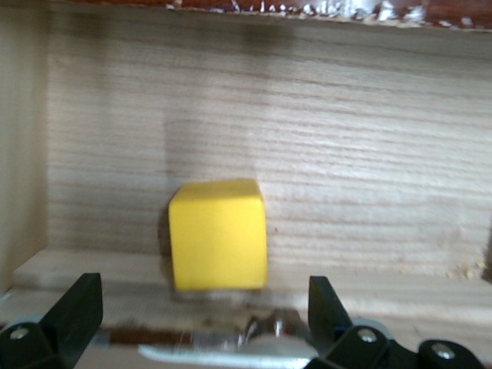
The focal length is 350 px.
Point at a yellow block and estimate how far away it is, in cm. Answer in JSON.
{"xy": [216, 218], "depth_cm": 18.3}
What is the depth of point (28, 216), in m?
0.210
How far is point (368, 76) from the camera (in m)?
0.221
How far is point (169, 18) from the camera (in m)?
0.218
